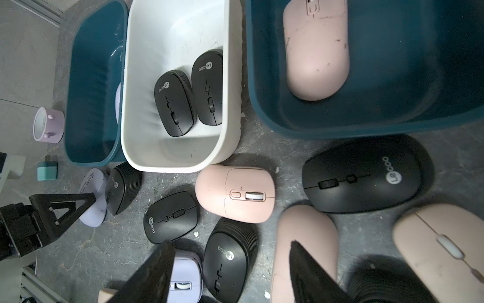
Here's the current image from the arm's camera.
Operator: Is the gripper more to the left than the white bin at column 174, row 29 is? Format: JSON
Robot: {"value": false}
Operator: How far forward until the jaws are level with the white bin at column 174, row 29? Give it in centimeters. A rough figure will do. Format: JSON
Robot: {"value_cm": 27}
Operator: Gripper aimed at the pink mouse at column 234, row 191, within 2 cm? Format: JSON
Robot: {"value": false}
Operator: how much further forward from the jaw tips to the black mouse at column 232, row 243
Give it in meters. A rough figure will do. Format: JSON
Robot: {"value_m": 0.06}
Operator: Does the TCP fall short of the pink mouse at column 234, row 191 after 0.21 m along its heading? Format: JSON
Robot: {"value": false}
